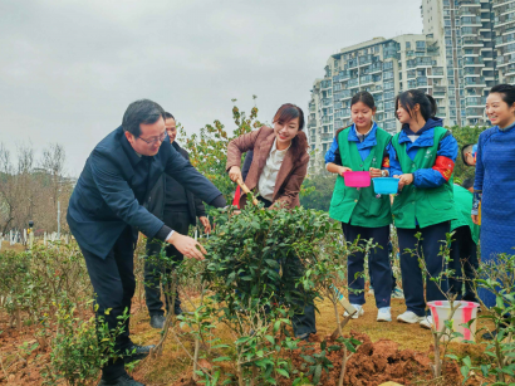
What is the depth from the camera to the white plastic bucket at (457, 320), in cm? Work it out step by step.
Edges: (427, 304), (479, 304)
Real size across the line of sight ≈ 33.4 cm
Size in pixels = 479 - 427 = 52 px
Focal length ≈ 440 px
Distance = focal length · real size / size in pixels = 440 · 33.4 / 52 = 282.6 cm
